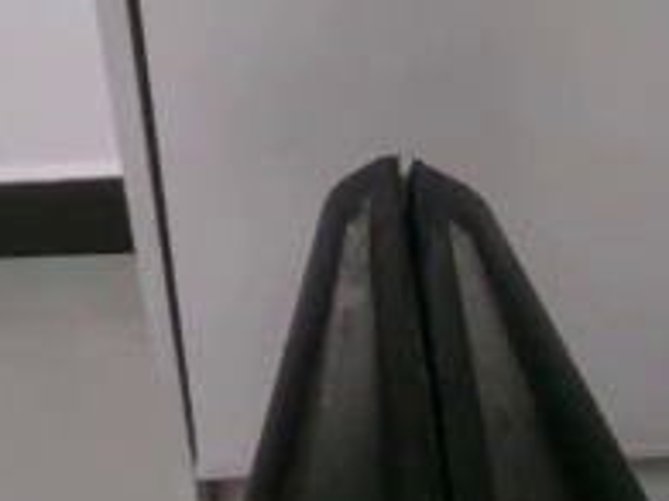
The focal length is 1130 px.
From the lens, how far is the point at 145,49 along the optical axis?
10.65 inches

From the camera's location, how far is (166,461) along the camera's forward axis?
57.9 centimetres

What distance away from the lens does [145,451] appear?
1.911 feet

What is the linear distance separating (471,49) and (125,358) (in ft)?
1.257

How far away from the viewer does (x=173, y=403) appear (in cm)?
38.3

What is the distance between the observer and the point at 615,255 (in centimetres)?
34.5

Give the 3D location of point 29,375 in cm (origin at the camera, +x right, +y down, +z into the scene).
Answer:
(-16.8, 6.8, 60.7)

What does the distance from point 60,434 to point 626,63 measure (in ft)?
1.305

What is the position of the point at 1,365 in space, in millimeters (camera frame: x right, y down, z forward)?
(-185, 63, 612)

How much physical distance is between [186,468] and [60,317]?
239 millimetres

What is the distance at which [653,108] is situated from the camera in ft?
0.989

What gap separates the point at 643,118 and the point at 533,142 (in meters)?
0.030

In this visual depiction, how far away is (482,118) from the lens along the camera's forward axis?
29.8 cm

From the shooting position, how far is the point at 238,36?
0.886 feet

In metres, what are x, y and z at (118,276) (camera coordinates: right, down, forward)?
(-0.126, 0.014, 0.641)

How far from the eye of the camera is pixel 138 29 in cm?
26.6

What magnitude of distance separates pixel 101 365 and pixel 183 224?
0.314 metres
